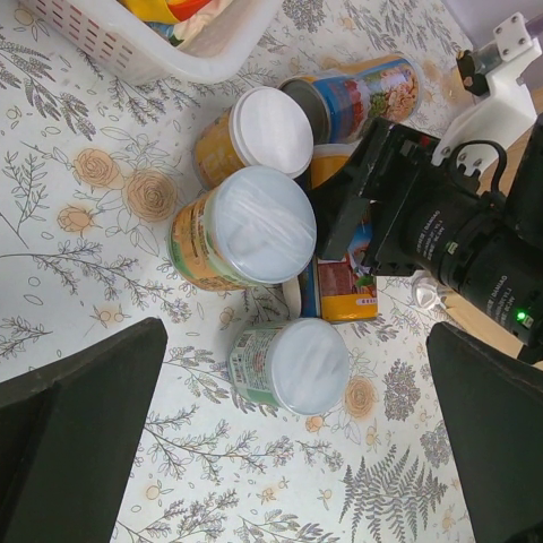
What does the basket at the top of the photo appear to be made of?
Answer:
The basket appears to be made of plastic.
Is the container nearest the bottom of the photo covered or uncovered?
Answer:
Covered with a lid
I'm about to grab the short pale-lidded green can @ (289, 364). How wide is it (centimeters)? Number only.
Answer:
6.0
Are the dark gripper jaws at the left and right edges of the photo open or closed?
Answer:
The gripper jaws are open, with a wide gap between them.
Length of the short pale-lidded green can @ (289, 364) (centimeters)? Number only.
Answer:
9.2
